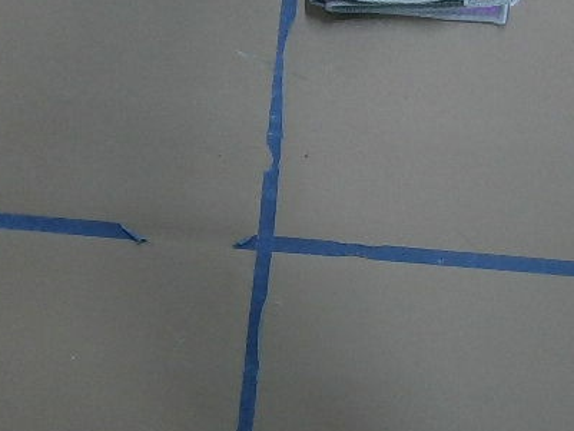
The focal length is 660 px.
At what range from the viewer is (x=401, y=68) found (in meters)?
0.415

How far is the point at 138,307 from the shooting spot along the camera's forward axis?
1.396ft

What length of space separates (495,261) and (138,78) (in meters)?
0.255

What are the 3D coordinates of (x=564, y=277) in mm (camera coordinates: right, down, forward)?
(180, 40, 419)

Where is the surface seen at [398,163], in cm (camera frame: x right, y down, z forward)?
(7.1, -3.3, 41.8)

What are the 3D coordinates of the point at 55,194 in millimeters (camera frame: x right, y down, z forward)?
(-142, -14, 423)

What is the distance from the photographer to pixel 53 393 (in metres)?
0.429

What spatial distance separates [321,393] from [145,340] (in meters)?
0.114

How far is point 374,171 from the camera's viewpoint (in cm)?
41.8

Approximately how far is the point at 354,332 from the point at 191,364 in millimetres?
103

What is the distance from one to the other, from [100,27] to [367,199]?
0.198 meters

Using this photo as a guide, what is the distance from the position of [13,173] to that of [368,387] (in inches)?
10.13

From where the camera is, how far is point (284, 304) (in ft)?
1.390

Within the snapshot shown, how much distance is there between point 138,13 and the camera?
417 mm

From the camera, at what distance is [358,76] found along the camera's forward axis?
416mm

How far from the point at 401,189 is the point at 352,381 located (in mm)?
125

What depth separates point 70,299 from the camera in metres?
0.426

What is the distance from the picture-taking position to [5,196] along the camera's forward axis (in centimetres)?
42.4
